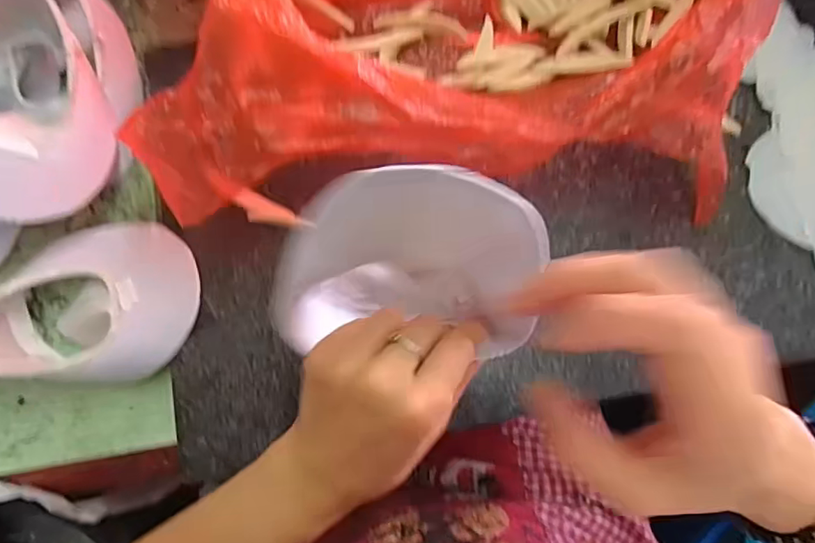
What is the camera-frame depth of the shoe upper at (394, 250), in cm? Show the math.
Edge pixels: (278, 262), (548, 262)
Actual size across the line of sight ≈ 13.8 cm
Size in the image = 548 − 278 = 270 px
Focal length ≈ 540 px
Distance from the camera = focal length × actual size / size in the image = 540 × 13.8 / 270 = 27.6 cm
